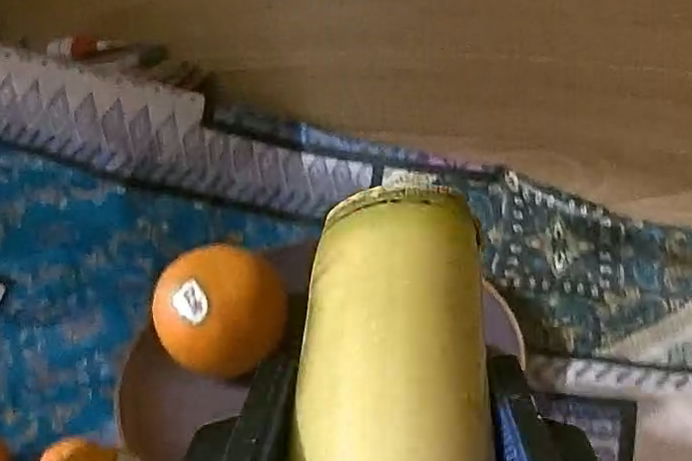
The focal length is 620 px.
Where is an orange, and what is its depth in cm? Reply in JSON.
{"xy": [215, 299], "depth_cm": 26.8}
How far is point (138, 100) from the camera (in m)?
0.336
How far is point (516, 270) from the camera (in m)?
0.361
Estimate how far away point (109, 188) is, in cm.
34.3
